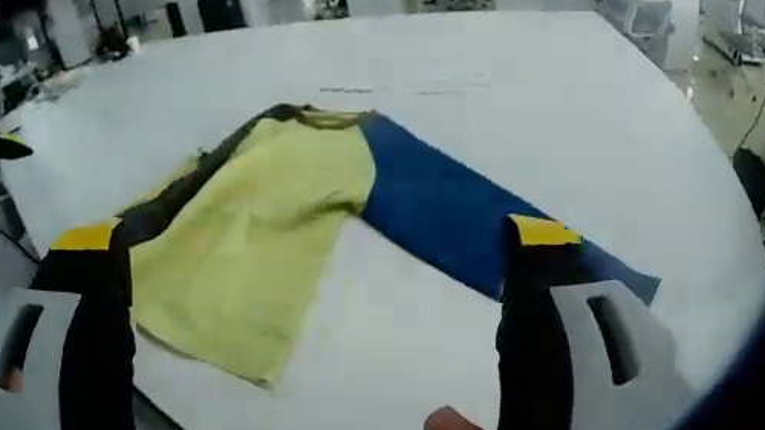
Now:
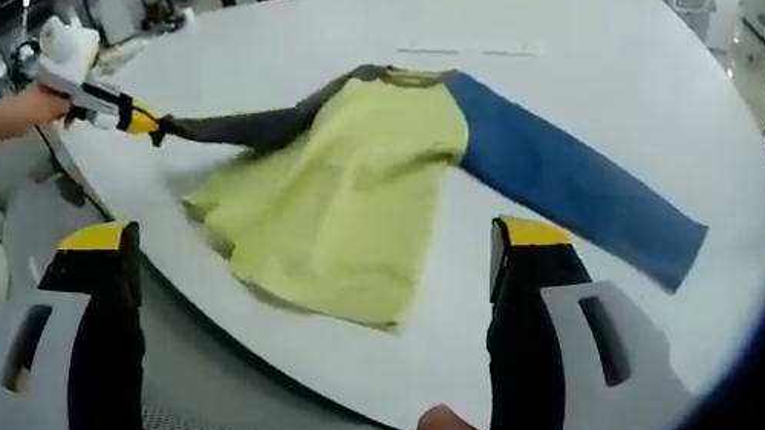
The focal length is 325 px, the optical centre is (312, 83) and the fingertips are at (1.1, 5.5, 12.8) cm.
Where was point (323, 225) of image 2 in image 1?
[209, 274]
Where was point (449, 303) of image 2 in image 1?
[328, 363]
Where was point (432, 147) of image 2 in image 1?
[332, 196]
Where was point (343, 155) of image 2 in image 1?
[239, 201]
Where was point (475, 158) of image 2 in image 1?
[378, 208]
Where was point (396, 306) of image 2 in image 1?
[271, 362]
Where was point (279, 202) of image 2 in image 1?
[172, 247]
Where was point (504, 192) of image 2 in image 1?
[405, 245]
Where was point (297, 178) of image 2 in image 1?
[190, 223]
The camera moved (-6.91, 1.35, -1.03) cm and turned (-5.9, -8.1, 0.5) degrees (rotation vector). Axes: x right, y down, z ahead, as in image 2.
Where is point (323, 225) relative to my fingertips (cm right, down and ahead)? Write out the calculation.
Same point in image 1: (209, 274)
Lens distortion: too large to triangulate
Estimated depth ≈ 29.8 cm
Right of the camera ≈ 1.1 cm
Down from the camera ≈ 14.0 cm
From the fingertips = (right, down, depth) − fingertips = (1.1, 14.0, 29.8) − (1.1, 5.5, 12.8) = (0.0, 8.5, 17.0) cm
If I closed now, would that point be between the fingertips? no
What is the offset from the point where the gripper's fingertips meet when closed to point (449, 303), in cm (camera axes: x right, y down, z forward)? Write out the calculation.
Same point in image 1: (328, 363)
Lens distortion: too large to triangulate
Estimated depth ≈ 19.8 cm
Right of the camera ≈ 10.9 cm
Down from the camera ≈ 17.6 cm
From the fingertips = (right, down, depth) − fingertips = (10.9, 17.6, 19.8) − (1.1, 5.5, 12.8) = (9.8, 12.1, 7.0) cm
If I closed now, would that point be between the fingertips? no
